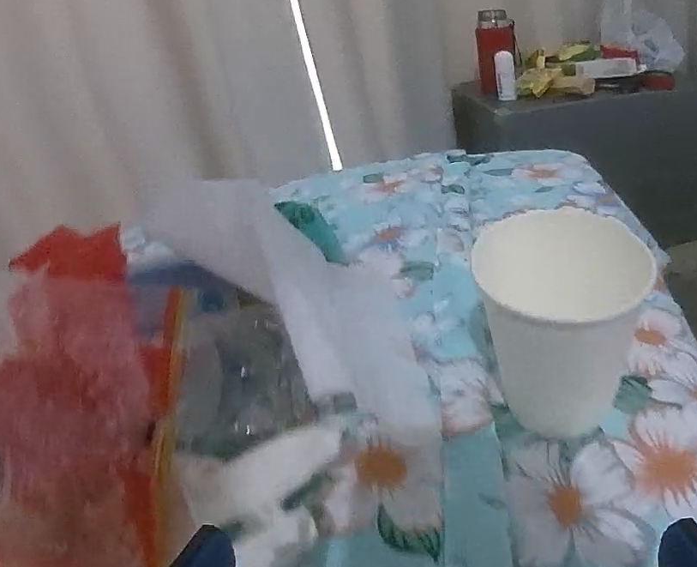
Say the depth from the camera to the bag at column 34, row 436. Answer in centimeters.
18.0
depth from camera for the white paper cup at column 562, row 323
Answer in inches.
6.5
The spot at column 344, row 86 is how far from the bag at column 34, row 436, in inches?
40.9
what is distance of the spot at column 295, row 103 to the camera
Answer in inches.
43.8
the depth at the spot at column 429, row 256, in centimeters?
35.1
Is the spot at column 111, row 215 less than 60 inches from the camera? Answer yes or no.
yes
